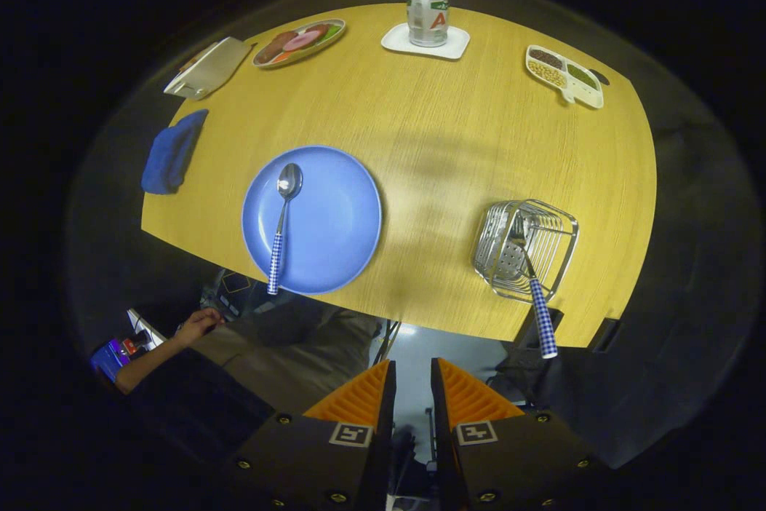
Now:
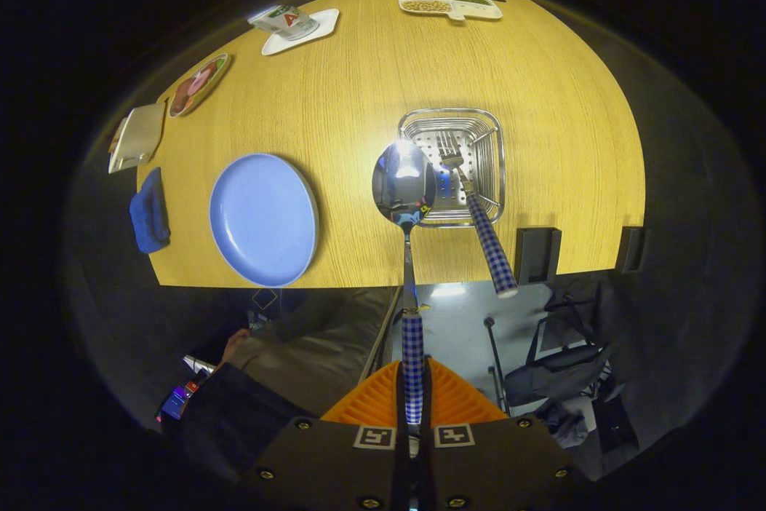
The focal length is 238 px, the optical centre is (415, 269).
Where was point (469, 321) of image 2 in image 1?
[422, 363]
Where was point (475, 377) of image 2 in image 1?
[407, 415]
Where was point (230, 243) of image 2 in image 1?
[256, 224]
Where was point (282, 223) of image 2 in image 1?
[329, 231]
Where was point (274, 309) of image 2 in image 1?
[241, 296]
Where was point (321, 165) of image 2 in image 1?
[395, 191]
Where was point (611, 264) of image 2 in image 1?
[585, 344]
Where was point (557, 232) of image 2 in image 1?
[560, 314]
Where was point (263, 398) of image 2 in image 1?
[247, 403]
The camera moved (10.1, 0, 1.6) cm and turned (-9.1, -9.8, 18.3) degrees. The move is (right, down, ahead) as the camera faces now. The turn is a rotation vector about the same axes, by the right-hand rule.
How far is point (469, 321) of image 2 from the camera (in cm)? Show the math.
In image 1: (422, 363)
Lens distortion: too large to triangulate
Estimated depth ≈ 127.5 cm
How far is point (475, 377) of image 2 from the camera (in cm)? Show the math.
In image 1: (407, 415)
Lens distortion: too large to triangulate
Estimated depth ≈ 146.2 cm
